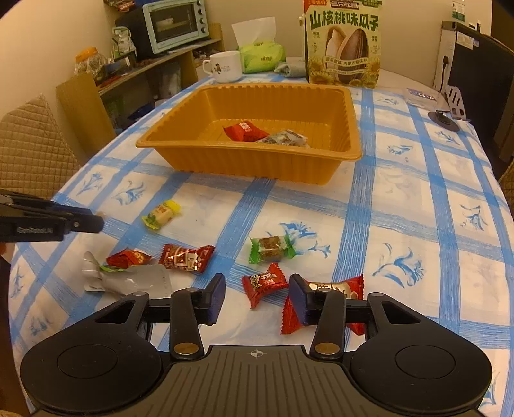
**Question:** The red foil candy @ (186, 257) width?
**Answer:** 2.2 cm.

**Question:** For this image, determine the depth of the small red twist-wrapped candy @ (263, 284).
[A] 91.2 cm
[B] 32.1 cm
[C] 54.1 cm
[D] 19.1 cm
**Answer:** D

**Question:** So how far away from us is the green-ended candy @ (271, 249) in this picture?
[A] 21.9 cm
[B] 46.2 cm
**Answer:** A

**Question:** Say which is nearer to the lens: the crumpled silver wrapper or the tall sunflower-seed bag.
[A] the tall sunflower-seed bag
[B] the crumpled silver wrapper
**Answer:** B

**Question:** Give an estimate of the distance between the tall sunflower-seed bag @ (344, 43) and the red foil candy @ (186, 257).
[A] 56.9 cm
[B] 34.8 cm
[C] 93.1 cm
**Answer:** A

